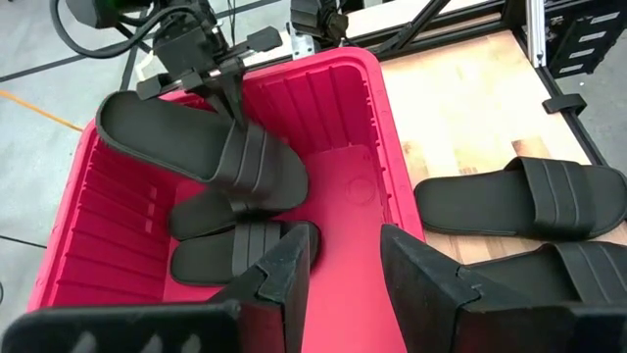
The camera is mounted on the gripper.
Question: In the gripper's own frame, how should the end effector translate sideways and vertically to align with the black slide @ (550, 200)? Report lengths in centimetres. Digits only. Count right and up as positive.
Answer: +29.7, -11.0

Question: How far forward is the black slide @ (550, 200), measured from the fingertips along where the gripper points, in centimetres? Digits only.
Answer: 28.4

